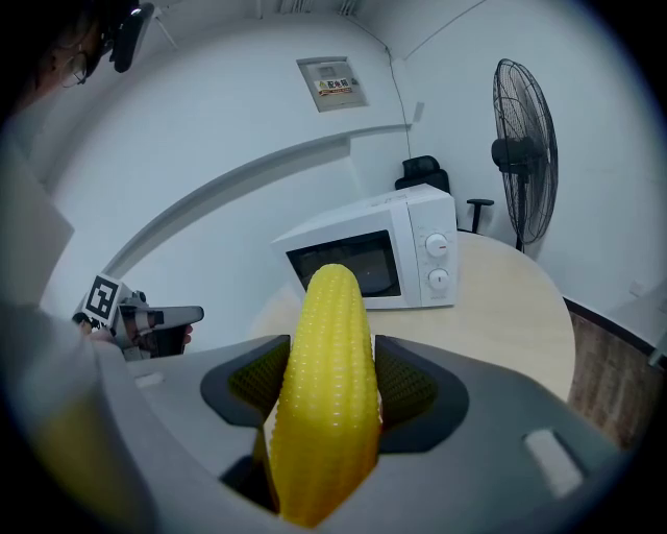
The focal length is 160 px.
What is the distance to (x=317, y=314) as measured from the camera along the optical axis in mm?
86

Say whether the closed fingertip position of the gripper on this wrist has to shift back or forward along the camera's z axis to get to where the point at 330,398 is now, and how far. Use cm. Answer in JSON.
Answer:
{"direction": "back", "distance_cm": 5.1}

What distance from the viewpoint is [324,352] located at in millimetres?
69

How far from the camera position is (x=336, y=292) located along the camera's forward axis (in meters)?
0.096

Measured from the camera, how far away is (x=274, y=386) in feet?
0.222

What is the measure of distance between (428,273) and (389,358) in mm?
273

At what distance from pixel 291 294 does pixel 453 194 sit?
1.517m

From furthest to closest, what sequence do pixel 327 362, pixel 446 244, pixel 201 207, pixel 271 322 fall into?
pixel 201 207, pixel 271 322, pixel 446 244, pixel 327 362

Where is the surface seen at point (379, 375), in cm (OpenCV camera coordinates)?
(2.6, 6.5, 7.4)

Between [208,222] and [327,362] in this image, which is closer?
[327,362]

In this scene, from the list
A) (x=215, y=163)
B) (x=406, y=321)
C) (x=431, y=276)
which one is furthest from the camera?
(x=215, y=163)

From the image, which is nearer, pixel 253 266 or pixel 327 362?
pixel 327 362

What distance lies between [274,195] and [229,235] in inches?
18.61

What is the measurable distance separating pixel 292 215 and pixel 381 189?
794 mm

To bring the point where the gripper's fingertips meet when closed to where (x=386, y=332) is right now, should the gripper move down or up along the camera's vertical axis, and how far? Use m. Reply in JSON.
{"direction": "down", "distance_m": 0.115}

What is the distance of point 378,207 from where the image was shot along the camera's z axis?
303 millimetres

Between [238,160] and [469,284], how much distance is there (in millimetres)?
1333

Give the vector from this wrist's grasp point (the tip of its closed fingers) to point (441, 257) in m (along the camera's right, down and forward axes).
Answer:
(0.208, -0.058, 0.155)

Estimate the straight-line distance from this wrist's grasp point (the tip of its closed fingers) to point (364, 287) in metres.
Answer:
0.283

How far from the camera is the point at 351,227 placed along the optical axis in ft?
1.011

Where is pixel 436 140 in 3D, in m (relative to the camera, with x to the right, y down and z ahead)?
(0.866, -1.017, 1.001)

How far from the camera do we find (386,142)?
1.131 meters

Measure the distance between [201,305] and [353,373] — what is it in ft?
5.498

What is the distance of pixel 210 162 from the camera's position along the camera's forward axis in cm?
78.3

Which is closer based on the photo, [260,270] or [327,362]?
[327,362]

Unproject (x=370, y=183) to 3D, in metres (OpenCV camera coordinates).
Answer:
(0.307, -0.651, 1.234)

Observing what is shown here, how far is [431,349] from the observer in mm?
61
